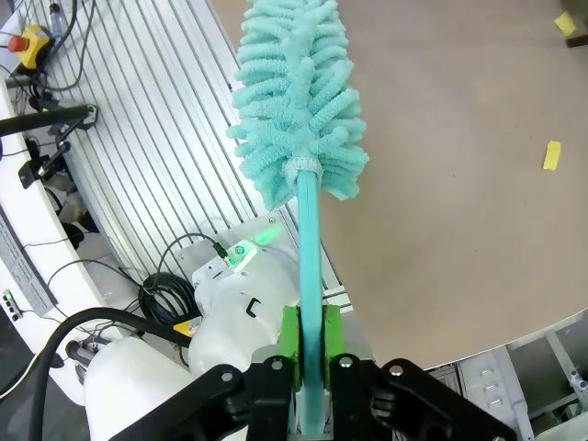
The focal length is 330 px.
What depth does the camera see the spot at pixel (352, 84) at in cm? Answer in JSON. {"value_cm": 34.1}
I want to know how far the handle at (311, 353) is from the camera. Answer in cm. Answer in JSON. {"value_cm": 12.9}
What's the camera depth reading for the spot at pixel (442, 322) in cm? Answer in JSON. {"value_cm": 42.0}
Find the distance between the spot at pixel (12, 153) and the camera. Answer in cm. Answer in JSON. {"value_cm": 53.2}
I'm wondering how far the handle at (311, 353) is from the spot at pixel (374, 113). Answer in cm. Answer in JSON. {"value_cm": 29.3}
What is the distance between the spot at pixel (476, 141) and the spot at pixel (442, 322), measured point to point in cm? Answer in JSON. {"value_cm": 24.7}
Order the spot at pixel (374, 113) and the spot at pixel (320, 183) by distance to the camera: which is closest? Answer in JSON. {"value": "spot at pixel (320, 183)"}
